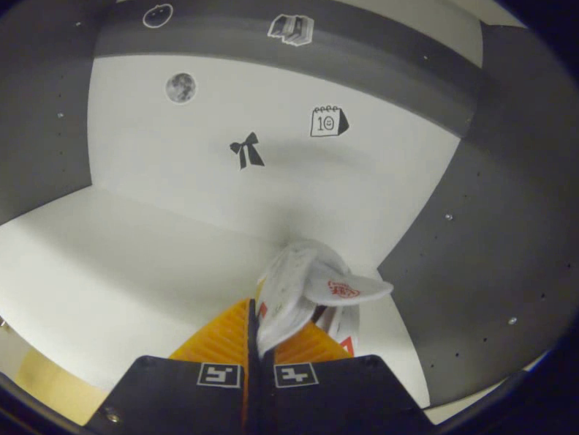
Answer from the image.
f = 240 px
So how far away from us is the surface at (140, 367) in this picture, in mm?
55 mm
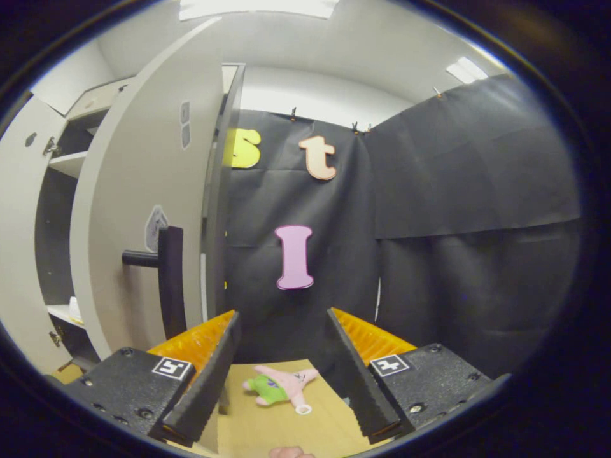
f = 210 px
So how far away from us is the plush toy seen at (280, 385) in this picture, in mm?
436 mm
